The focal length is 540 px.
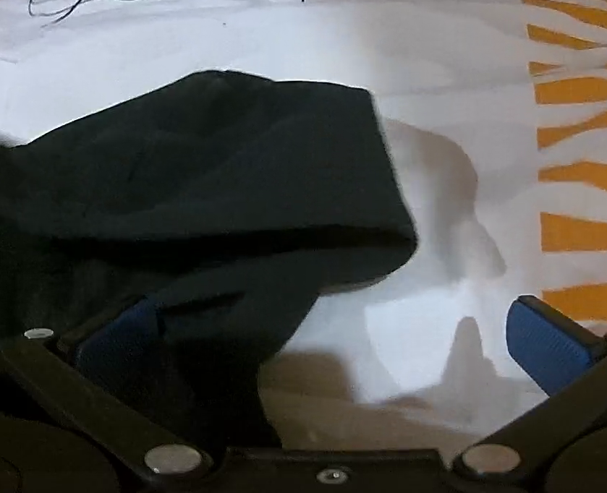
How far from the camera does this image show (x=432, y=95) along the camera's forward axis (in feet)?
0.811

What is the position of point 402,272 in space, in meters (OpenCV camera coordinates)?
(0.033, 0.009, 0.181)

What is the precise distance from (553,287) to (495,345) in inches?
1.20

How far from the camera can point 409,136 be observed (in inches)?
9.12

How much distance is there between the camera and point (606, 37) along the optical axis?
0.264 metres

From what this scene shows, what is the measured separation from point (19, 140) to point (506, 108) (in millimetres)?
280

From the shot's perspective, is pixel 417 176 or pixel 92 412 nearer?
pixel 92 412

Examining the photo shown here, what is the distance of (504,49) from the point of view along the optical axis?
0.868 ft

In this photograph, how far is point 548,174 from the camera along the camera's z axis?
19.7cm

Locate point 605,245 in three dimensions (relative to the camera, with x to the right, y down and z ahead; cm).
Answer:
(10.6, 0.2, 17.0)

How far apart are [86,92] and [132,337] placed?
9.73 inches

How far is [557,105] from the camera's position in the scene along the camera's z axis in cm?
22.3

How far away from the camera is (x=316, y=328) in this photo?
0.163 meters

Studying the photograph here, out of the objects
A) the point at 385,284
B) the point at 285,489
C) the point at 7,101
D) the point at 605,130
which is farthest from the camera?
the point at 7,101

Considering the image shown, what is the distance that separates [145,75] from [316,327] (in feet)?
0.711

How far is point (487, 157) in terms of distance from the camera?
0.696 ft

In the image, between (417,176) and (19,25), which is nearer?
(417,176)

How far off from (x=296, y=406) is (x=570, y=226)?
0.376 ft

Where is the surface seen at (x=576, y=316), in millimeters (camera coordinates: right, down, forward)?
(86, 24, 155)

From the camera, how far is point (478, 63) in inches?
10.15

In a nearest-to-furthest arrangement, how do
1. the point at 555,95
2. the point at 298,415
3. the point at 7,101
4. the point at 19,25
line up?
1. the point at 298,415
2. the point at 555,95
3. the point at 7,101
4. the point at 19,25

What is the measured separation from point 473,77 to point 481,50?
2.7 centimetres
